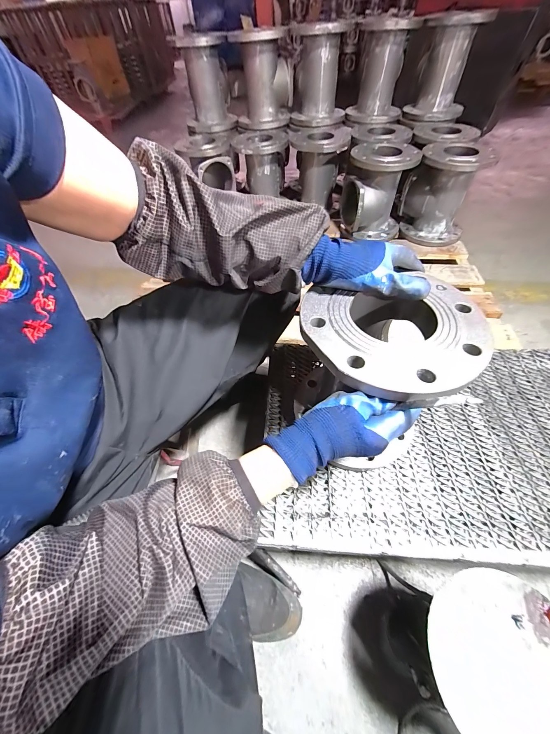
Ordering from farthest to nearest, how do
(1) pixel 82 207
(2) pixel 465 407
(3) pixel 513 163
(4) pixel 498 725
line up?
1. (3) pixel 513 163
2. (2) pixel 465 407
3. (4) pixel 498 725
4. (1) pixel 82 207

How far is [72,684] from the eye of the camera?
0.159 meters

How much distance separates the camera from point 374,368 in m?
0.273

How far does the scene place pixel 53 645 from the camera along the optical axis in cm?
16.3

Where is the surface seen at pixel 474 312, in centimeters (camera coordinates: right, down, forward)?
(23.6, -6.5, 32.0)

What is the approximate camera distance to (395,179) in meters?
0.836

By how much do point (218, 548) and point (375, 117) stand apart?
55.62 inches

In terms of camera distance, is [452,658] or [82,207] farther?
[452,658]

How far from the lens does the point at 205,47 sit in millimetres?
900

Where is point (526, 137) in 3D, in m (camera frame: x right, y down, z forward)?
(1.655, -1.509, 1.773)

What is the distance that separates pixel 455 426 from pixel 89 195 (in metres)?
0.604

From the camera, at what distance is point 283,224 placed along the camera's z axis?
310 millimetres

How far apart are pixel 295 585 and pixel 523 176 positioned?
7.122 ft

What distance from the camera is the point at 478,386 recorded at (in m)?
0.534

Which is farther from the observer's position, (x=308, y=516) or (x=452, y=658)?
(x=308, y=516)

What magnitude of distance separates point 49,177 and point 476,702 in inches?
23.66

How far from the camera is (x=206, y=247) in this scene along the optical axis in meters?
0.310

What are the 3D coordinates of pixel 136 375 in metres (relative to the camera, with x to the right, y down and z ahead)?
(-0.196, 0.013, 0.381)

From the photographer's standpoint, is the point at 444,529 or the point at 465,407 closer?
the point at 444,529

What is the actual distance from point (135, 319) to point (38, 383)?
206 mm

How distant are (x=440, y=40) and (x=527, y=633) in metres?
1.501

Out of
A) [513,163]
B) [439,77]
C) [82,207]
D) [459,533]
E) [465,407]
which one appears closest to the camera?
[82,207]

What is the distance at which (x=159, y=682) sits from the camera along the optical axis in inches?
7.57
